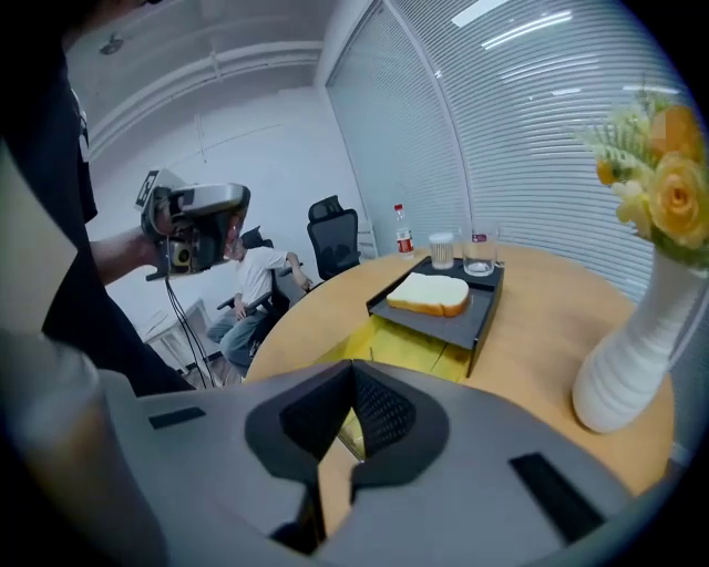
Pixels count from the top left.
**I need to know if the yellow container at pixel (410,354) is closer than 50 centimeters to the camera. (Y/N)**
Y

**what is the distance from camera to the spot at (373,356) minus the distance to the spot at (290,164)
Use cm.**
-112.9 centimeters

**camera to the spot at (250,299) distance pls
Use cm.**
119.4 centimeters

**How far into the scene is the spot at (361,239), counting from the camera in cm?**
188.0 centimeters

